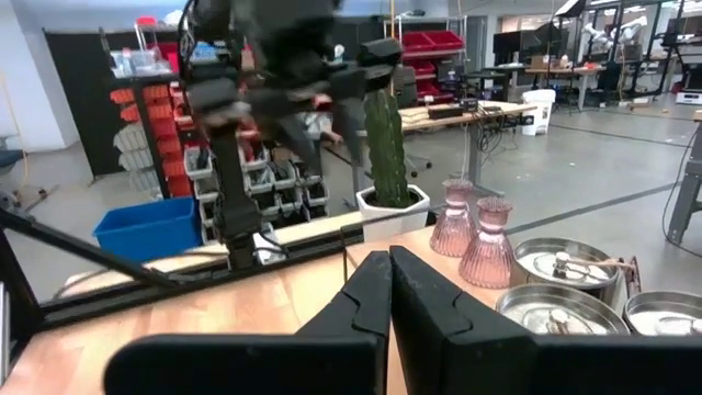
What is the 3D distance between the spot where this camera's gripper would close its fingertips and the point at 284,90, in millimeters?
226

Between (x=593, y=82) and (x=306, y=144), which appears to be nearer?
(x=306, y=144)

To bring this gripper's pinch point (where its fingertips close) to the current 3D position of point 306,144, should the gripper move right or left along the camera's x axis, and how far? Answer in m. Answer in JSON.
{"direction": "left", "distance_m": 0.050}

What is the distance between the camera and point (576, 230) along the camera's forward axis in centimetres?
249.1

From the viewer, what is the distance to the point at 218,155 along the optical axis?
616mm

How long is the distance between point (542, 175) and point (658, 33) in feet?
11.584

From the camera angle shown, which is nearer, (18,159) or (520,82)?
(18,159)

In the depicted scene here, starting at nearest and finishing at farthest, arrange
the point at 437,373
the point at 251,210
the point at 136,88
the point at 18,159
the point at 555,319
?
the point at 437,373 < the point at 555,319 < the point at 251,210 < the point at 136,88 < the point at 18,159

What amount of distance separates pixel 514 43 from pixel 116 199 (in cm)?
585.2

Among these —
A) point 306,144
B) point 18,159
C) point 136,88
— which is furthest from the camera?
point 18,159

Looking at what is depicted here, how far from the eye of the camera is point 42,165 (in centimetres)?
485.6

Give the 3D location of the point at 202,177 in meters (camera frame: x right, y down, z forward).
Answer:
(-0.993, -0.150, 2.307)

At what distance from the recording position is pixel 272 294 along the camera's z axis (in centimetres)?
66.7

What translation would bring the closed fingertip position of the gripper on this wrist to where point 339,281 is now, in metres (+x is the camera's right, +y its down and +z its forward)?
(-0.039, 0.141, 0.585)

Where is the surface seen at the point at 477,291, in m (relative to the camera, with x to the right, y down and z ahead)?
(0.141, 0.104, 0.401)

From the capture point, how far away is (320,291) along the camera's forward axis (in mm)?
668

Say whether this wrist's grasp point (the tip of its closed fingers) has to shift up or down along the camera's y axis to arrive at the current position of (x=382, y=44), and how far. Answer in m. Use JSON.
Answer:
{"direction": "up", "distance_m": 0.159}

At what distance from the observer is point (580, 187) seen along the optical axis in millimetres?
3208

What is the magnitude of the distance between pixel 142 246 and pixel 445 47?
4.671m

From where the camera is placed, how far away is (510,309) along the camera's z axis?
25.2cm

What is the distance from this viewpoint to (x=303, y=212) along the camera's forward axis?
2566 mm

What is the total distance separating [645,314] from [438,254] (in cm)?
25.5

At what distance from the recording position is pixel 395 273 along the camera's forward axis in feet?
0.279

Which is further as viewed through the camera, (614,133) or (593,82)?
(593,82)

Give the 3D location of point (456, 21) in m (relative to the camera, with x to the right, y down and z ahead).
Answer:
(1.572, -2.729, 5.364)

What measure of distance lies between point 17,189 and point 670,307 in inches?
234.34

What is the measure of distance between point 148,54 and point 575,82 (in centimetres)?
610.4
